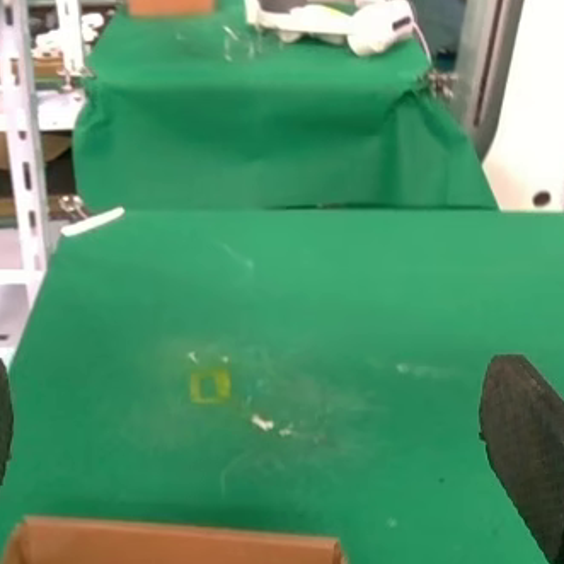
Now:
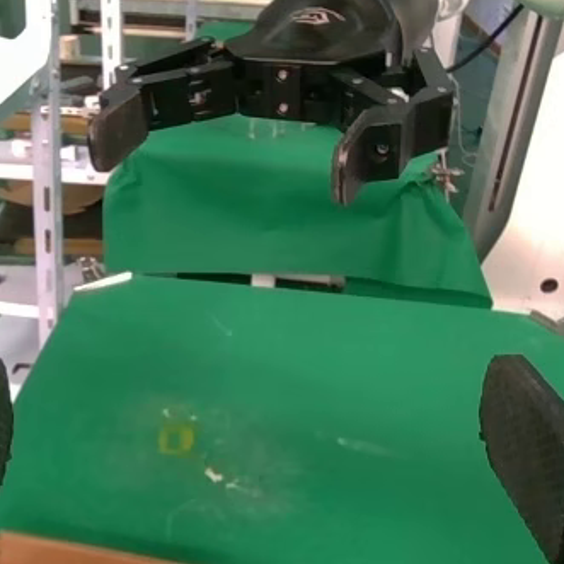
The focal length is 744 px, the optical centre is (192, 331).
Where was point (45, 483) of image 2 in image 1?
[65, 453]
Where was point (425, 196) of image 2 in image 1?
[422, 106]
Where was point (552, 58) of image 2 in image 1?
out of view
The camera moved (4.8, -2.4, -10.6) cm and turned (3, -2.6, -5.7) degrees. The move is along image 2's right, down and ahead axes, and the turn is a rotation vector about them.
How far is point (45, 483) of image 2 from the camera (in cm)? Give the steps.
Match in image 1: (65, 453)
Lens distortion: small
Corrected for the turn = (65, 453) rotated by (-3, 2.6, 5.7) degrees = (85, 481)
Disparity in x = 85 - 45 = 40 px
Pixels from centre = 85 - 192 = -107 px
Depth = (focal length * move right - pixels from centre * move ahead) / disparity = (744 * 4.8 - (-107) * (-10.6)) / 40 = (3571.2 - 1134.2) / 40 = 2437 / 40 = 60.9 cm
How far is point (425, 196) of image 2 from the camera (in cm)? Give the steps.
Match in image 1: (422, 106)
Lens distortion: small
Corrected for the turn = (422, 106) rotated by (-3, 2.6, 5.7) degrees = (476, 170)
Disparity in x = 476 - 425 = 51 px
Pixels from centre = 476 - 192 = 284 px
Depth = (focal length * move right - pixels from centre * move ahead) / disparity = (744 * 4.8 - 284 * (-10.6)) / 51 = (3571.2 - (-3010.4)) / 51 = 6581.6 / 51 = 129.1 cm
